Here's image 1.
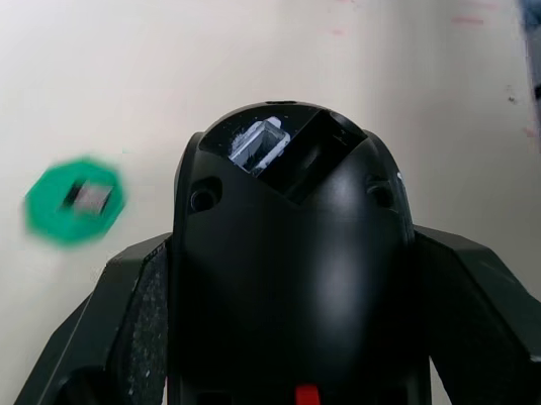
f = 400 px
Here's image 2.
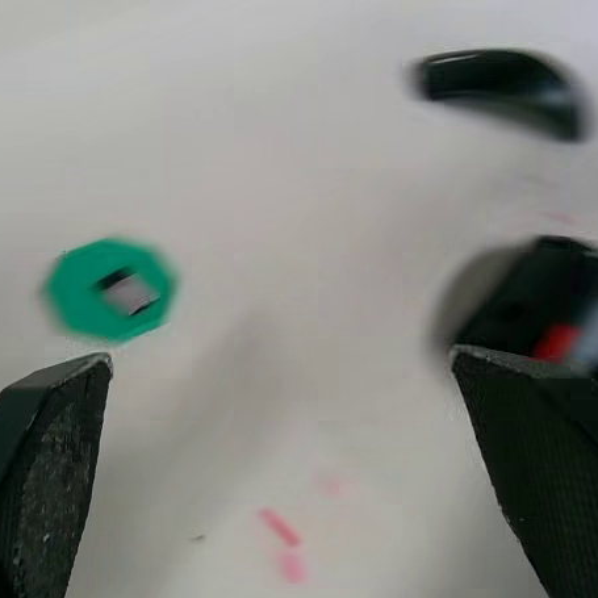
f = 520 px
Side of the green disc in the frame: left.
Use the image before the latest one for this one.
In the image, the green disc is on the left.
